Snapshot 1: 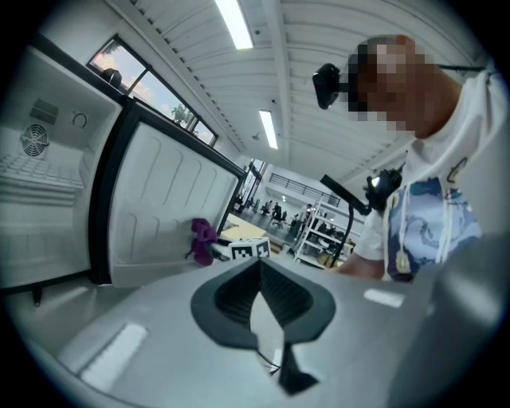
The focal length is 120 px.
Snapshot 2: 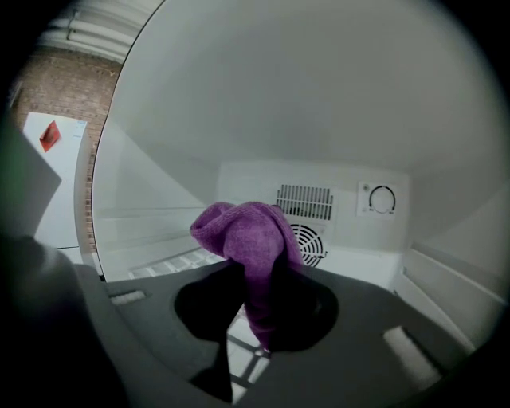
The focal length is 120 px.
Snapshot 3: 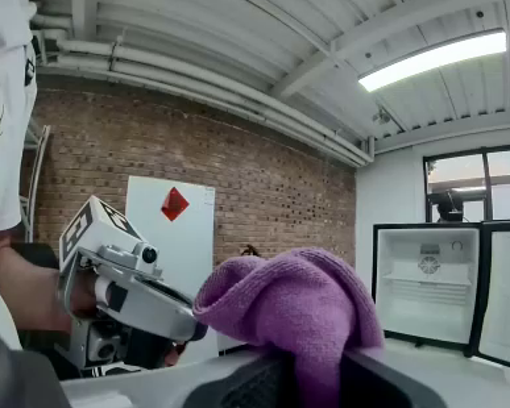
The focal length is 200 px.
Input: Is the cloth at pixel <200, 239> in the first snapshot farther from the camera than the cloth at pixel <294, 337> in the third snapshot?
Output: yes
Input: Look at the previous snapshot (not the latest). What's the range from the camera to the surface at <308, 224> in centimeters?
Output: 17 centimeters
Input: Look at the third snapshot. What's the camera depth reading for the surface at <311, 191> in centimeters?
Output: 255 centimeters
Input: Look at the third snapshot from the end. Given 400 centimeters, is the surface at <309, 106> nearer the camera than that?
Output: yes
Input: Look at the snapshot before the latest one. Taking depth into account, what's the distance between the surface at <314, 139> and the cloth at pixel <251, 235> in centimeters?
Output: 11 centimeters
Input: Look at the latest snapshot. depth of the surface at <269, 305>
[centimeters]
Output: 9 centimeters
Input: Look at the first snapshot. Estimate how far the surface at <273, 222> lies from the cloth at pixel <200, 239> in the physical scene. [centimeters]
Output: 407 centimeters
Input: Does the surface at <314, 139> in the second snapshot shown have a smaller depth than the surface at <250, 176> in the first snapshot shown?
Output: yes
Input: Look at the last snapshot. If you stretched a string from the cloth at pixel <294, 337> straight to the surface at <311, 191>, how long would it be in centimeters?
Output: 258 centimeters
